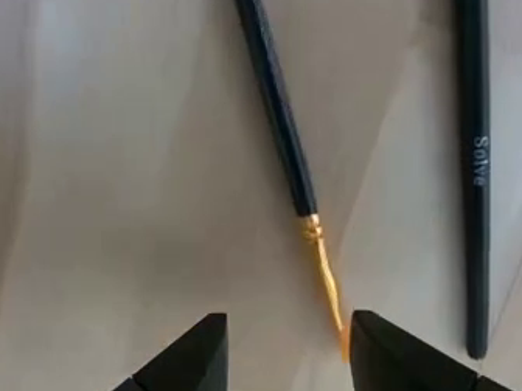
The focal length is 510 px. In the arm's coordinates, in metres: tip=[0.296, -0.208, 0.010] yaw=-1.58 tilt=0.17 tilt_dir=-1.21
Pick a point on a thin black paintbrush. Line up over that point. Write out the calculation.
Thin black paintbrush: at (477, 169)
Going straight down, the gripper lands at: (282, 305)
Error right in the picture ~ 0.048 m
Error up in the picture ~ 0.033 m
Picture right, in the arm's axes = (cos(yaw), sin(yaw)) = (cos(-1.58), sin(-1.58)) = (-0.009, -1.000)
Picture up, in the arm's axes = (-sin(yaw), cos(yaw)) = (1.000, -0.009)
Move = error right * picture right + error up * picture up = 0.048 * (-0.009, -1.000) + 0.033 * (1.000, -0.009) = (0.033, -0.048) m
Target = tip + move = (0.296, -0.208) + (0.033, -0.048) = (0.329, -0.256) m
Distance to move = sqrt(0.033**2 + (-0.048)**2) = 0.058 m
Lined up before the move (within 0.02 m)? 0.058 >= 0.02, so no
